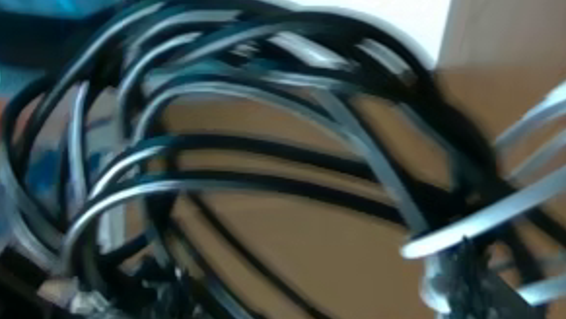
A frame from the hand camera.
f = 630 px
camera range to pixel <504, 113> (mm): 699
viewer distance to pixel <49, 43> (mm): 1125
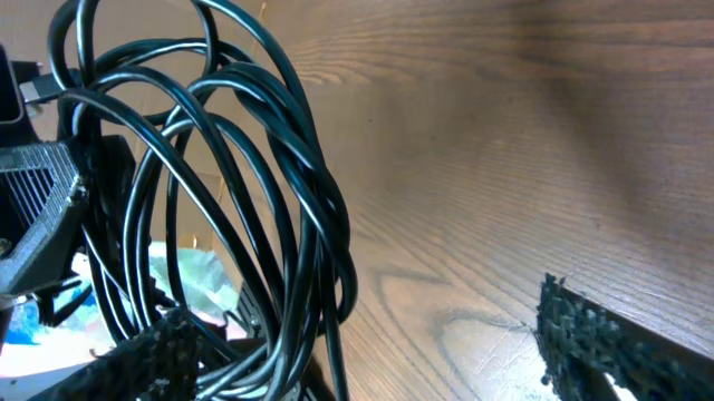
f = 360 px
camera range to pixel <423, 128> (mm): 376
viewer distance to pixel <324, 95> (mm): 572
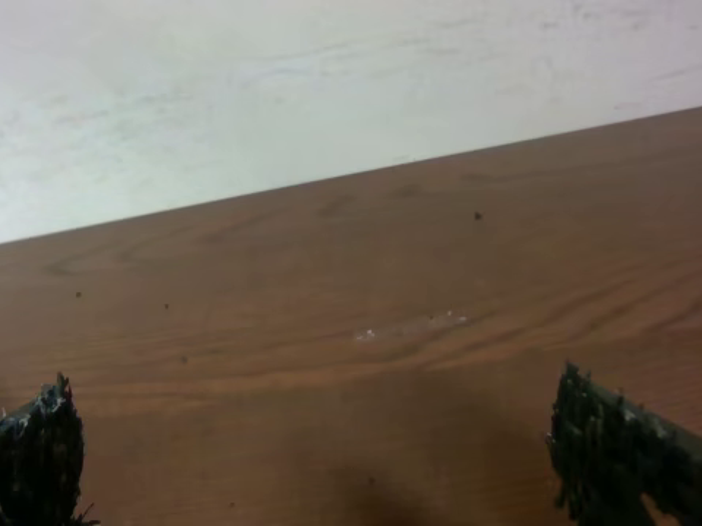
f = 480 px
camera range to pixel <165, 320> (mm): 411
viewer distance to pixel <616, 465> (mm): 78
